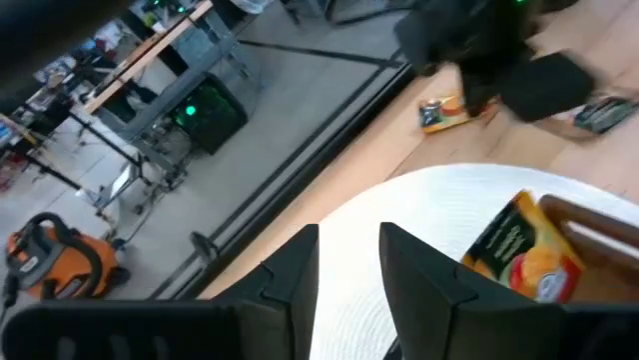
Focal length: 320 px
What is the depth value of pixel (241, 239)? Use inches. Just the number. 16.7
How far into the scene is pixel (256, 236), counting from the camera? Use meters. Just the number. 0.427
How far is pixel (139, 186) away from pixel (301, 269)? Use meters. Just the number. 3.403
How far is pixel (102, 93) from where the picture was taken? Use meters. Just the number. 2.298
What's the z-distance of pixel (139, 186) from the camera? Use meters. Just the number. 3.016
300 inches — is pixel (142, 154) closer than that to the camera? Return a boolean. true
